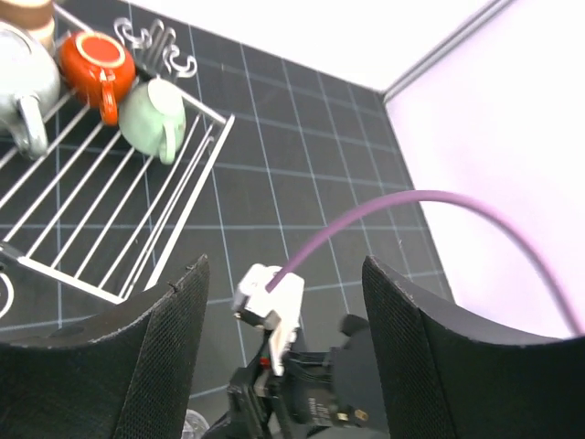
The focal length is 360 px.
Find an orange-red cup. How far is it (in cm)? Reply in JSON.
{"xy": [98, 68], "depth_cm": 40.2}
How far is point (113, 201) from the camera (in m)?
0.456
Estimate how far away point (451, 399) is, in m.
0.069
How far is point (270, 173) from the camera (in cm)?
63.7
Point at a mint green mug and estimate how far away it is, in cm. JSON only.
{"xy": [151, 119], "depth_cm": 42.8}
